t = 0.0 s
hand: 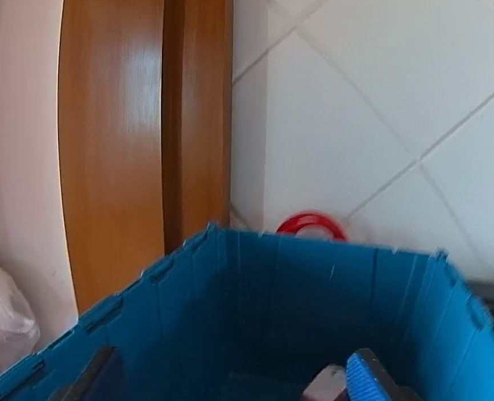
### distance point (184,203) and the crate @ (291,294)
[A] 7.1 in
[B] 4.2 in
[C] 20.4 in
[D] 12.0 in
D

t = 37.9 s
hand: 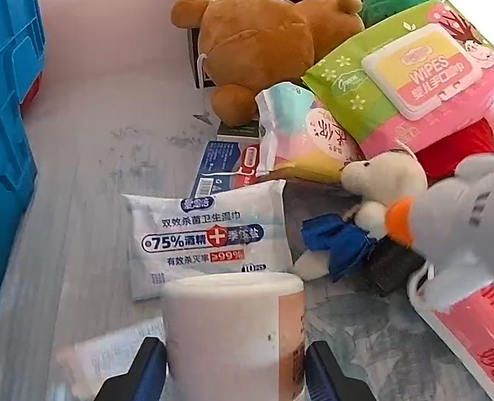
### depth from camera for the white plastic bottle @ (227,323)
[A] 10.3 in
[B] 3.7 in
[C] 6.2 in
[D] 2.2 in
B

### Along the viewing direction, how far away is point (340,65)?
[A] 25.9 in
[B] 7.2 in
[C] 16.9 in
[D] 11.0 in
D

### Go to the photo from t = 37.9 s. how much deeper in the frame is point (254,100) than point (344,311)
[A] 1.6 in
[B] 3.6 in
B

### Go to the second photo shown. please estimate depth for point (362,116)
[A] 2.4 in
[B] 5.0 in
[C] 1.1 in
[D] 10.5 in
D

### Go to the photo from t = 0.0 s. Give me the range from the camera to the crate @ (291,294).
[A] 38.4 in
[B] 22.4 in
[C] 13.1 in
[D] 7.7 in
B

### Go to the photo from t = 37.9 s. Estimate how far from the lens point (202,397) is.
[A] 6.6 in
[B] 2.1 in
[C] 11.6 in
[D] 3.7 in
D

